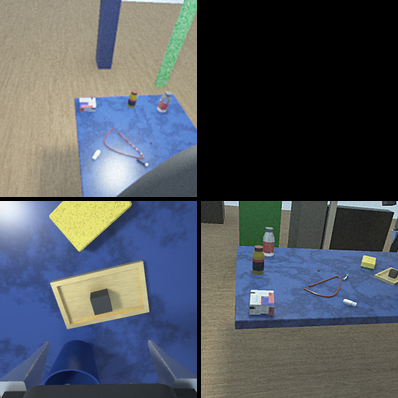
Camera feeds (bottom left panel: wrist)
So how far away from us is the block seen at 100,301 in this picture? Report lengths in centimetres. about 25 centimetres
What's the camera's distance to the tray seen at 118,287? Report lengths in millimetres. about 272 millimetres
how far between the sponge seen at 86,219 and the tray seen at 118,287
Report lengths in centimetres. about 11 centimetres
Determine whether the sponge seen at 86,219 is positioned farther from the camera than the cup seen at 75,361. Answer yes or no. no
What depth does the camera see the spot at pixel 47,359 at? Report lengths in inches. about 13 inches
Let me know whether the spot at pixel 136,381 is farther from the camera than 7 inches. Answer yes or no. yes
